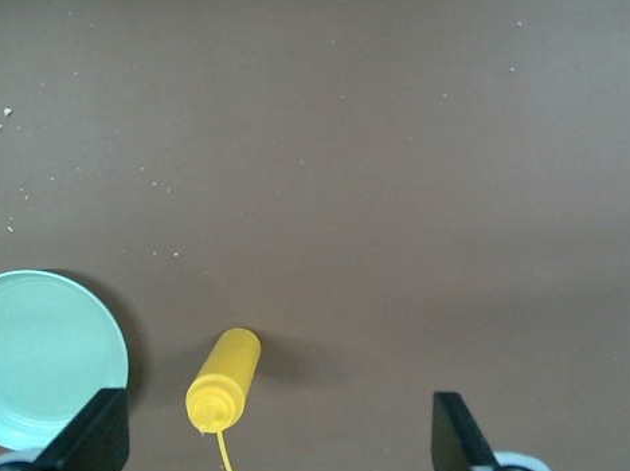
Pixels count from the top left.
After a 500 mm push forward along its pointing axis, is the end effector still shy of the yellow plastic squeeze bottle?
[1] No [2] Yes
1
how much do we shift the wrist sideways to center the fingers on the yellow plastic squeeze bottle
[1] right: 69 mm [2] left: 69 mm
2
